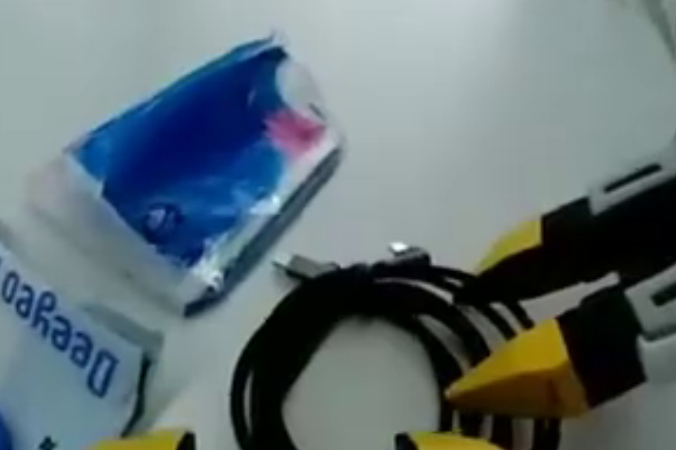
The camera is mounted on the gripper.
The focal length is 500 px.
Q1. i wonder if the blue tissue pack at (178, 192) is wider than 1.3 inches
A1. yes

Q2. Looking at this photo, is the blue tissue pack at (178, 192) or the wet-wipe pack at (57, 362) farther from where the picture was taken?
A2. the blue tissue pack

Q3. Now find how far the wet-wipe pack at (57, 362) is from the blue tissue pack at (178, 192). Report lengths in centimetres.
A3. 8.2 centimetres

